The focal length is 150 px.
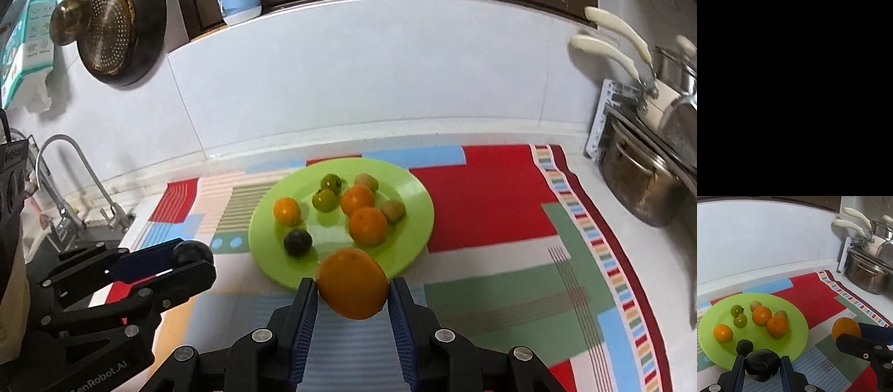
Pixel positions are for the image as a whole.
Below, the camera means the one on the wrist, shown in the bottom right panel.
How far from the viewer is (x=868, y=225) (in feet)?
1.581

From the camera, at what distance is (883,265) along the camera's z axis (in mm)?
492

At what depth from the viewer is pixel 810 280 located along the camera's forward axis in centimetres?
51.0

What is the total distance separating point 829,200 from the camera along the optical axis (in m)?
0.539

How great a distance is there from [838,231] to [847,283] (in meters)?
0.206

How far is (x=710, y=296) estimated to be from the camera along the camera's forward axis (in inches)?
12.73

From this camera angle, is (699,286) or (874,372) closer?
(874,372)

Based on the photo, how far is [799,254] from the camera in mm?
485

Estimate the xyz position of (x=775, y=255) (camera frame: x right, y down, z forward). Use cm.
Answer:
(-5.1, -10.9, 42.3)

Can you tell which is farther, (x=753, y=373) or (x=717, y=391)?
(x=753, y=373)

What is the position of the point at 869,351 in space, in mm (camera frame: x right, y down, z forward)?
(66, 45, 113)

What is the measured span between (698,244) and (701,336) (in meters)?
0.191

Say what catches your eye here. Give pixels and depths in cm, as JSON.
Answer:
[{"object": "green plate", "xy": [795, 349], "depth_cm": 25.8}, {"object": "rack", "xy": [886, 264], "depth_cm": 48.6}, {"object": "white backsplash", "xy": [714, 257], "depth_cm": 30.3}]

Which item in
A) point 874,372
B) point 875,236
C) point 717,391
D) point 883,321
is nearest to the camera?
point 717,391

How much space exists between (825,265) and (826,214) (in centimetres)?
19.6

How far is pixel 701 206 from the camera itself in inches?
8.96

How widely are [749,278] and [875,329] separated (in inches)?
12.70

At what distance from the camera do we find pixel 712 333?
24.9cm
